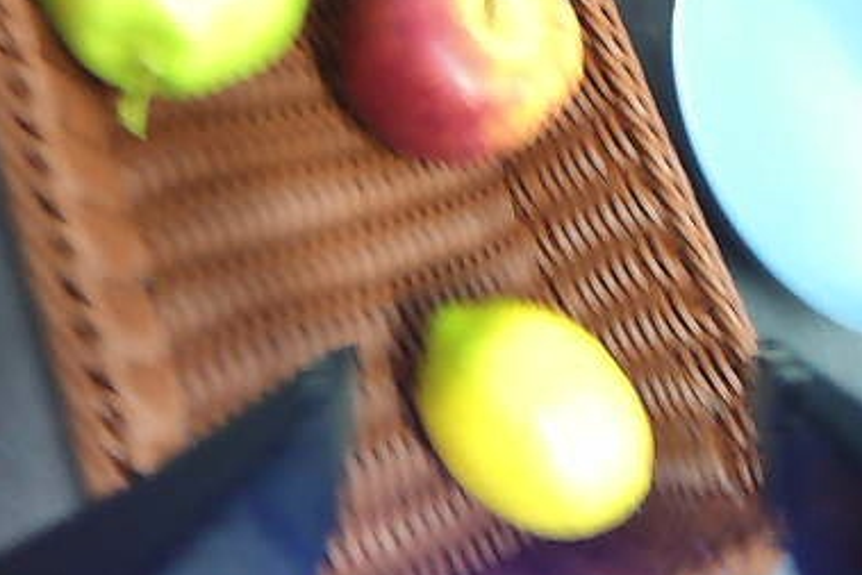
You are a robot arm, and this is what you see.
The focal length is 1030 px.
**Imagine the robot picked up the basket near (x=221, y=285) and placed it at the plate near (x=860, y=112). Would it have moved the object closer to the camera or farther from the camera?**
Farther

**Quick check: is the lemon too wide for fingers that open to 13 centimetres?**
No

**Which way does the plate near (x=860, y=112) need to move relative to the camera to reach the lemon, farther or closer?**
Closer

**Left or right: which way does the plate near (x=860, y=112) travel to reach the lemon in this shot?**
Left

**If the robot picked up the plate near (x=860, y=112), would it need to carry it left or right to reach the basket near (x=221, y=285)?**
Left

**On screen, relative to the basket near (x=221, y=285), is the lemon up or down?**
Down

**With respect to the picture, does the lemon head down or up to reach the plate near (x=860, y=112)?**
Up

